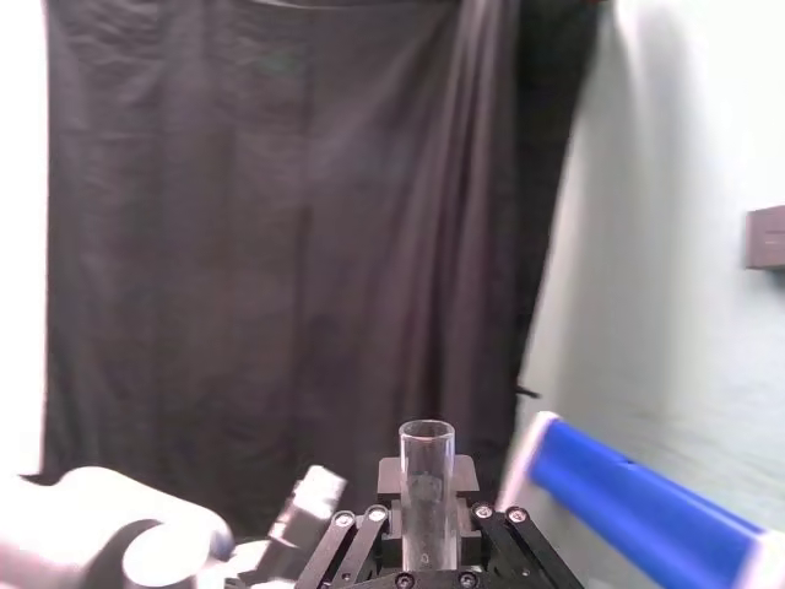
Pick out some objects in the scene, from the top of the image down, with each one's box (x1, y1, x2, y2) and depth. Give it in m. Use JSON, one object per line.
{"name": "black curtain", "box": [40, 0, 597, 535], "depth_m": 1.226}
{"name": "blue and white panel", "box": [497, 412, 785, 589], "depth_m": 0.346}

